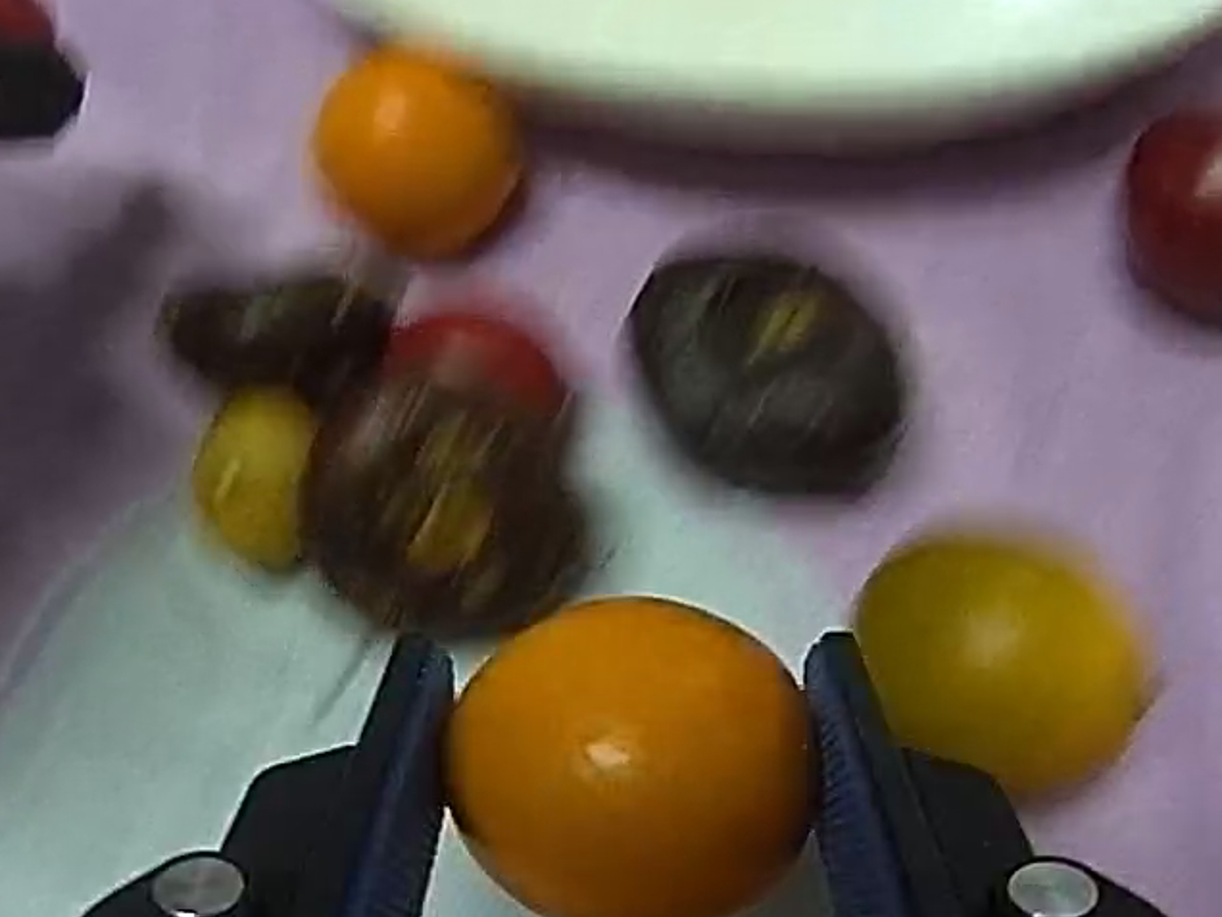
Which direction should the orange at column 627, row 760 be pushed, toward the camera or away from the camera, so it ends up the same distance from the lens as the dark brown fruit at column 767, row 362? -> Away from the camera
Assuming the dark brown fruit at column 767, row 362 and the orange at column 627, row 760 were identical in real size, which would cover fewer pixels, the dark brown fruit at column 767, row 362 or the orange at column 627, row 760? -> The dark brown fruit
